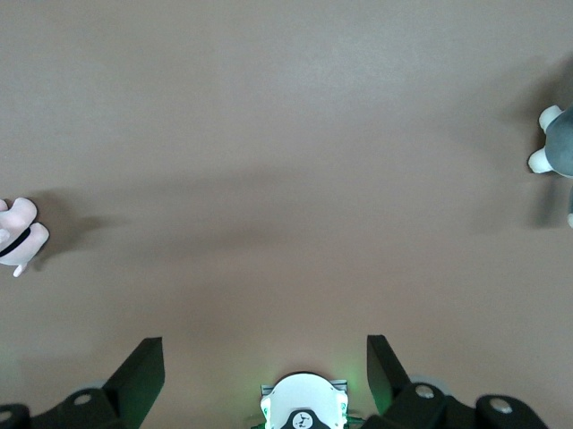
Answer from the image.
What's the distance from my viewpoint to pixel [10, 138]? Estimated at 60.1 cm.
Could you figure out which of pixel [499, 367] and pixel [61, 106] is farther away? I'd go with pixel [499, 367].
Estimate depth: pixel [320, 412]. 66.4 cm, roughly.
